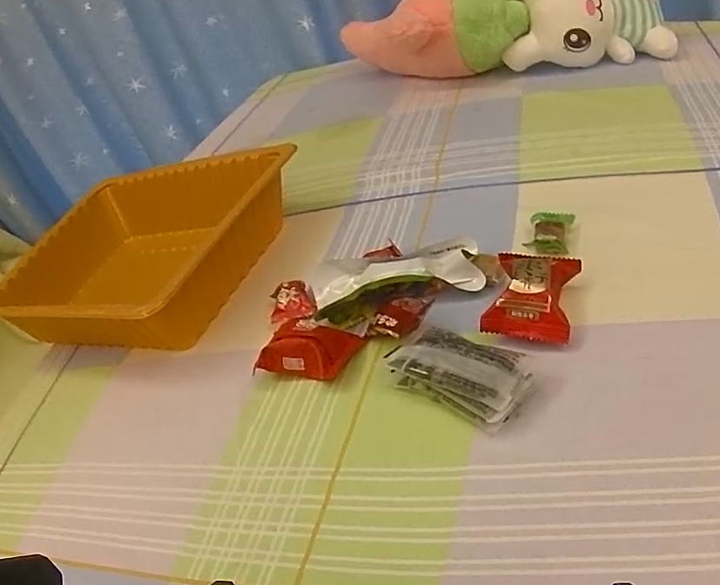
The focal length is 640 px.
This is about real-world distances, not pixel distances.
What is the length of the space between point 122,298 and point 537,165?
0.382 meters

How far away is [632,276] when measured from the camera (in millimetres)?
382

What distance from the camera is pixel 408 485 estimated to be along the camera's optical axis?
314 millimetres

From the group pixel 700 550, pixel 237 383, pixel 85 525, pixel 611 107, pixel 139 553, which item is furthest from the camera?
pixel 611 107

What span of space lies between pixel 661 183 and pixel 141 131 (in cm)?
97.0

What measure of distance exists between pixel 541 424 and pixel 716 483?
95mm

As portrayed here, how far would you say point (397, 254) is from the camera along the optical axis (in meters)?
0.454

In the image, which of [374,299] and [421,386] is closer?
[421,386]

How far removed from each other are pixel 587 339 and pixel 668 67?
427 mm

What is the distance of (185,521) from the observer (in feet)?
1.130

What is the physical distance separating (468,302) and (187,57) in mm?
855

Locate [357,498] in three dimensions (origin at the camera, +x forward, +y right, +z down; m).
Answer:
(0.318, -0.002, 0.104)

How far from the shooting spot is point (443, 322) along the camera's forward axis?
15.83 inches

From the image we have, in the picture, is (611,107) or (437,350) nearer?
(437,350)

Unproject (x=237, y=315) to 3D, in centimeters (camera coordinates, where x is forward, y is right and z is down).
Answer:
(48.8, -9.2, 1.6)

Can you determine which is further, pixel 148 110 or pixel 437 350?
pixel 148 110

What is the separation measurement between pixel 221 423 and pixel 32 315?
0.691 feet

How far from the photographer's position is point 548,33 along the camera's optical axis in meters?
0.637

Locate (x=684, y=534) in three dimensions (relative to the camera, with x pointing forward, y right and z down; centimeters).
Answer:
(24.1, 14.0, 10.0)

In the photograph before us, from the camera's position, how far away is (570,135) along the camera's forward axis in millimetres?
542

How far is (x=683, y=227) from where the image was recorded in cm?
40.3

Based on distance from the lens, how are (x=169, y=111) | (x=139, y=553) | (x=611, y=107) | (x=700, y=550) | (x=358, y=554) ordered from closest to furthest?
(x=700, y=550) < (x=358, y=554) < (x=139, y=553) < (x=611, y=107) < (x=169, y=111)

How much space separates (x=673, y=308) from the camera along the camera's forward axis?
0.349m
